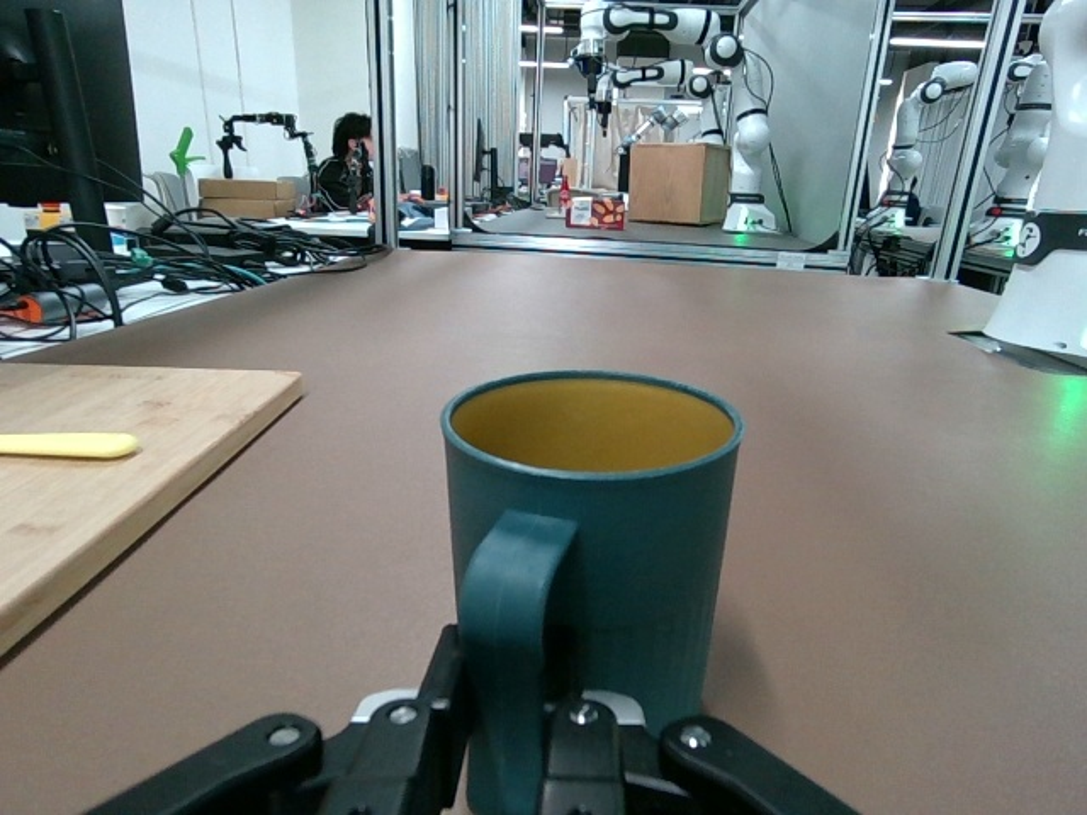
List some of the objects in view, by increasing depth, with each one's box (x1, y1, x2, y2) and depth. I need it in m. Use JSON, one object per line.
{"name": "wooden cutting board", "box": [0, 363, 302, 655], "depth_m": 0.261}
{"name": "yellow utensil handle", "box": [0, 433, 139, 458], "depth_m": 0.314}
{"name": "black monitor", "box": [0, 0, 143, 226], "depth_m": 0.856}
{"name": "red box", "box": [566, 195, 625, 231], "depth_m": 2.304}
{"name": "brown cardboard box", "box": [199, 178, 296, 202], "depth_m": 2.390}
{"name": "brown cardboard box", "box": [627, 143, 730, 224], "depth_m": 2.562}

